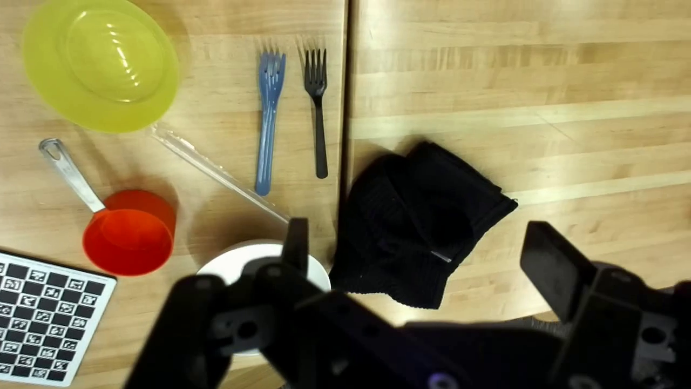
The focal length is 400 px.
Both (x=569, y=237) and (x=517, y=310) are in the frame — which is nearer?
(x=569, y=237)

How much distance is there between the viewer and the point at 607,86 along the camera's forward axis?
1.798 ft

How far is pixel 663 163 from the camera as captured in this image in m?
0.653

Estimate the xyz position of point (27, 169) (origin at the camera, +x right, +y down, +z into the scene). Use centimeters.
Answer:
(-32.9, -2.7, 40.8)

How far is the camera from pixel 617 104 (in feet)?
1.862

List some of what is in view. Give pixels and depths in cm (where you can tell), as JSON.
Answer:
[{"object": "clear stick", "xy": [216, 173]}, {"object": "blue fork", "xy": [268, 123], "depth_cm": 44.0}, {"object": "black fork", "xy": [317, 113], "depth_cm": 45.2}]

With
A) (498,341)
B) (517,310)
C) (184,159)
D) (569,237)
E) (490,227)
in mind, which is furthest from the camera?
(517,310)

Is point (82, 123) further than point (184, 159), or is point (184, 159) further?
point (184, 159)

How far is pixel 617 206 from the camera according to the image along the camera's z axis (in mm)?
679

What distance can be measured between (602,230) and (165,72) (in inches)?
28.66

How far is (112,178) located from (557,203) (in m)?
0.630

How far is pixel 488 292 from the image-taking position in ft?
2.302

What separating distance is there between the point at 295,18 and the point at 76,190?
0.284 m

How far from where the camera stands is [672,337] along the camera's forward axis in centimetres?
11.3

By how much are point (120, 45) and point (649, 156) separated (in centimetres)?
75.2

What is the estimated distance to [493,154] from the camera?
0.553 meters

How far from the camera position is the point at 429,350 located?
7.7cm

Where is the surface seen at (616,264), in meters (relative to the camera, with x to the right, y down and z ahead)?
(0.521, 0.133, 0.767)
